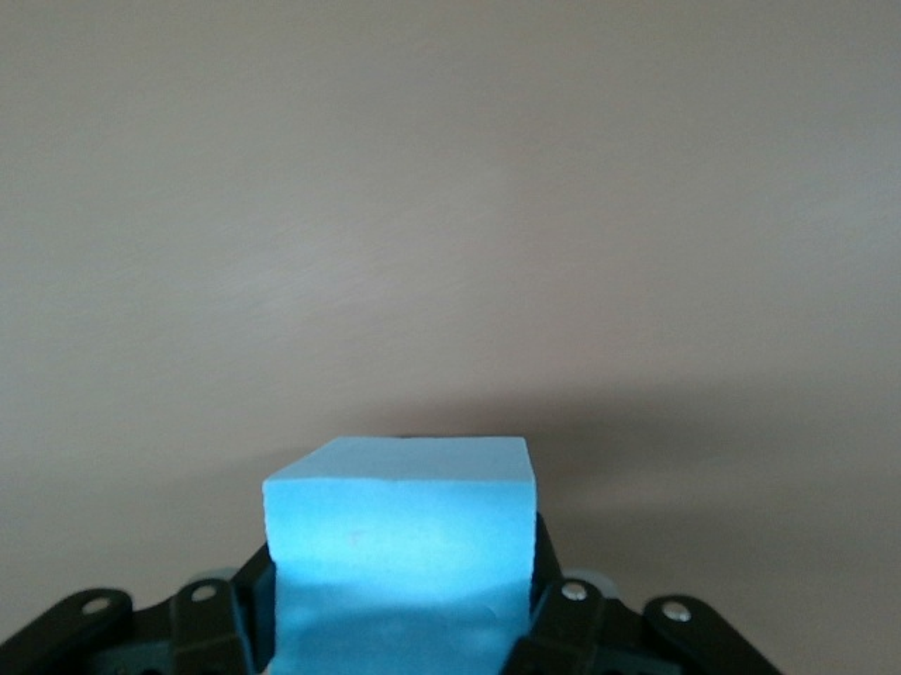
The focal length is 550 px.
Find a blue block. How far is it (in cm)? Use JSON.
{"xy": [401, 537], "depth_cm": 12.3}
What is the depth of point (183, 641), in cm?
9.6
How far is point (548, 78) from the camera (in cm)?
21.2
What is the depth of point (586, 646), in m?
0.094
